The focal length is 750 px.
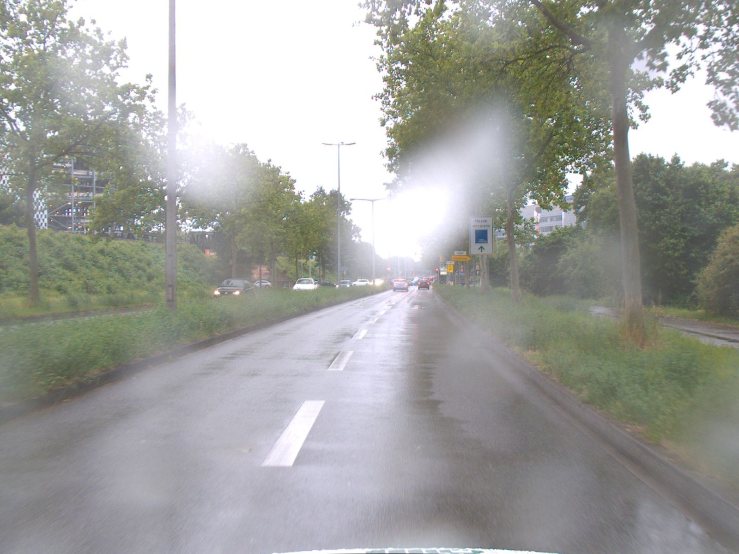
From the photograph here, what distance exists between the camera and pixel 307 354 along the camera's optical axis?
1407 cm

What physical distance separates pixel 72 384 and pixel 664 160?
3065cm

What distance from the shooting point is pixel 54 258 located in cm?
6070

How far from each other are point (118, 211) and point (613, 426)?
130ft

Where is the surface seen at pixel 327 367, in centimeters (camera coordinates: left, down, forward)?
(67, 139, 1204)

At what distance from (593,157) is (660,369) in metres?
18.0

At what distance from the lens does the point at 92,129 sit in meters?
27.2

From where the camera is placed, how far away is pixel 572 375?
9.57 metres

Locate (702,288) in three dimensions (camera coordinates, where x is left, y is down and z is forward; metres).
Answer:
(-10.93, 0.35, 24.26)

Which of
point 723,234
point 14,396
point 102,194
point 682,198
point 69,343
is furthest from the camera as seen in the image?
point 102,194

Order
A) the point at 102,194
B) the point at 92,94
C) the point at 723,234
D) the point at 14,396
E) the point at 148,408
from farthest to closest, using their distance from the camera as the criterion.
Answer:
the point at 102,194, the point at 92,94, the point at 723,234, the point at 148,408, the point at 14,396

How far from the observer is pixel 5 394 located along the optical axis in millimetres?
7800

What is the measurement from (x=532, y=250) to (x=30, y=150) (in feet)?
140

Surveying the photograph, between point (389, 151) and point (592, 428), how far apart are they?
3333 cm

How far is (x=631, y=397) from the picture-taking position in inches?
280

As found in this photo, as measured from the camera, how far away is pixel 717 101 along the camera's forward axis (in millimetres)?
13024

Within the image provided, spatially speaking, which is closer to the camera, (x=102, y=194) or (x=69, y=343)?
(x=69, y=343)

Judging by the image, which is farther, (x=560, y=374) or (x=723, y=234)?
(x=723, y=234)

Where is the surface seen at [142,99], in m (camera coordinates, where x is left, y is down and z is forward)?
(8.00, -5.97, 26.45)

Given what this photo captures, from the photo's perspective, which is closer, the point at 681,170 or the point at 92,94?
the point at 92,94

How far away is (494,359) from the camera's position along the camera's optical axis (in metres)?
13.4

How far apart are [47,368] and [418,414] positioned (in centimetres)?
441

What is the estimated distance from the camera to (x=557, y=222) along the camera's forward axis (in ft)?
190
